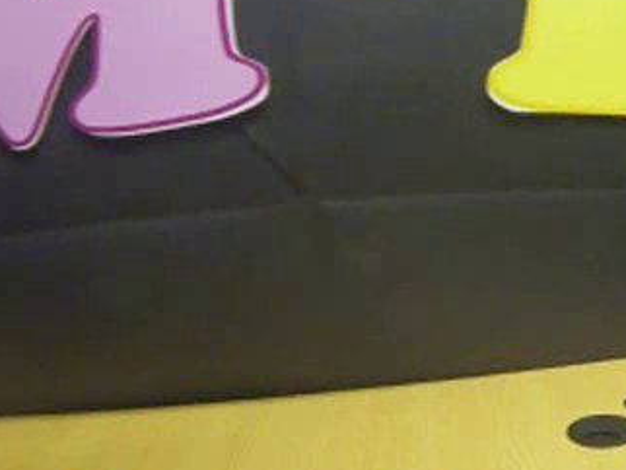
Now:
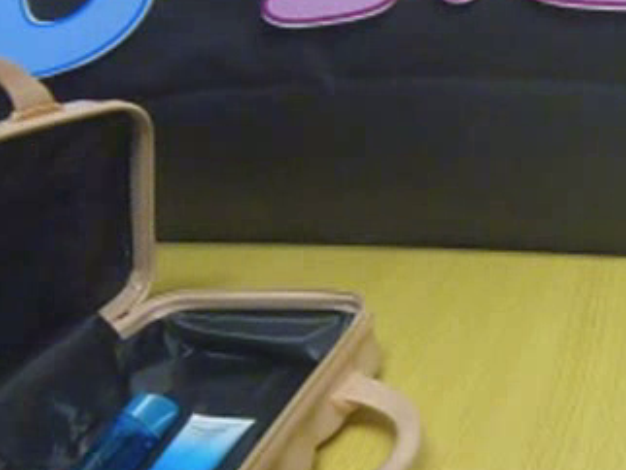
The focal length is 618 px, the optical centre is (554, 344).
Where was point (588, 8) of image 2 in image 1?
[133, 134]
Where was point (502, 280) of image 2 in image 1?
[133, 445]
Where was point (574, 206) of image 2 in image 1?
[181, 354]
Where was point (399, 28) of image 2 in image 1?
out of view
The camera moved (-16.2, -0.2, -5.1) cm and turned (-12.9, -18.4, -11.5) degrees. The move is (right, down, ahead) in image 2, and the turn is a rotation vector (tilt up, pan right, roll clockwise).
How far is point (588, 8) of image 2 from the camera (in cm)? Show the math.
In image 1: (133, 134)
Lens distortion: too large to triangulate
Depth by eye ≈ 41.6 cm
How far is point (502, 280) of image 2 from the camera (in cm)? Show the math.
In image 1: (133, 445)
Lens distortion: too large to triangulate
Depth by eye ≈ 59.7 cm
